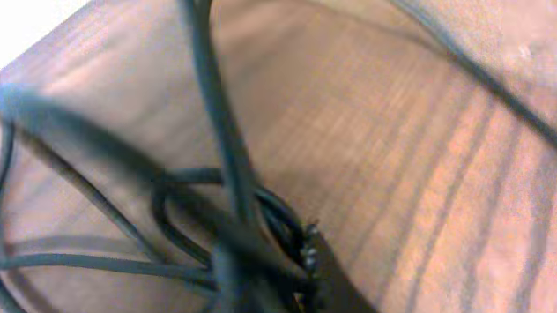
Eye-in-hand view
The point at (411, 257) appears at a camera distance of 11 centimeters.
The actual distance between the point at (411, 257) and the point at (215, 31) is close to 17 centimeters.
The point at (26, 267) is at a depth of 13 centimeters.
A straight line from the point at (26, 267) to the point at (419, 90) would be 21 centimeters long.
The point at (215, 31) has a depth from the camera of 18 centimeters.
